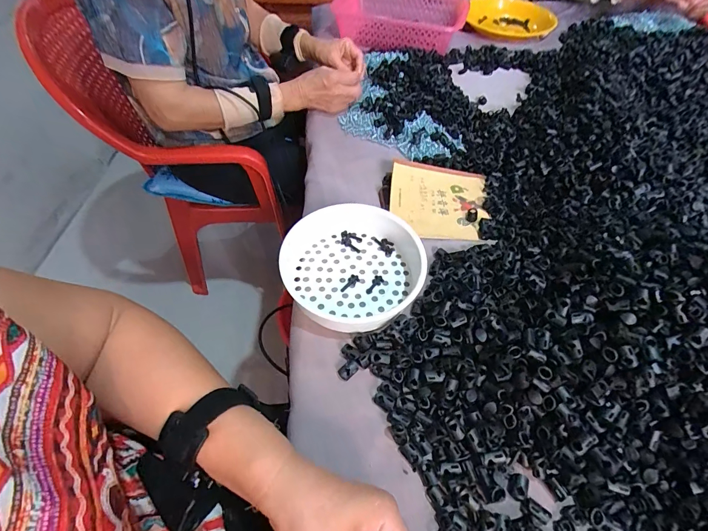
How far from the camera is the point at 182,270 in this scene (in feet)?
3.631

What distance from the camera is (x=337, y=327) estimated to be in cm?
39.9

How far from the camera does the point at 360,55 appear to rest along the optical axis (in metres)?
0.676

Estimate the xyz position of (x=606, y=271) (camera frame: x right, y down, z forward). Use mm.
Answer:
(258, 6, 361)

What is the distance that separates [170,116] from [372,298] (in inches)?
18.02

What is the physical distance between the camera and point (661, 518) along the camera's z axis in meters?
0.287

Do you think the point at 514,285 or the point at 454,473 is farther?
the point at 514,285

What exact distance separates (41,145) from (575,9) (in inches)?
71.33

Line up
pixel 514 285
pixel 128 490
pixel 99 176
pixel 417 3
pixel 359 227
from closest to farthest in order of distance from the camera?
1. pixel 128 490
2. pixel 514 285
3. pixel 359 227
4. pixel 417 3
5. pixel 99 176

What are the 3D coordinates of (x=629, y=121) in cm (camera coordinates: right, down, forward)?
(40.6, -21.2, 51.9)

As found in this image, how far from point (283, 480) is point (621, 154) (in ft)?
1.891

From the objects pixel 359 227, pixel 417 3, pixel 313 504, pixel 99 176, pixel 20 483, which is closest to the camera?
pixel 20 483

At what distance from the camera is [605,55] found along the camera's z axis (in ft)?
2.258

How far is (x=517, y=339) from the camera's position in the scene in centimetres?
34.3

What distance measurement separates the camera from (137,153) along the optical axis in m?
0.606

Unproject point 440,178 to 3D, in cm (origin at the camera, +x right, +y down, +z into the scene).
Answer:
(13.6, -13.7, 55.5)

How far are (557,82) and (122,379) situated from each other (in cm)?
86.9

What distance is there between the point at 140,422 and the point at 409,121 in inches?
22.98

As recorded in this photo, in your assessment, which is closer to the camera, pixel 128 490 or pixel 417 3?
pixel 128 490

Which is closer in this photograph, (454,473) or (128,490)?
(128,490)

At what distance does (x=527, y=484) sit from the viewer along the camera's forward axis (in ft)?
1.007

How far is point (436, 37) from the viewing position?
775 mm

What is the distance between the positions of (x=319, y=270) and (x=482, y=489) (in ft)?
0.914
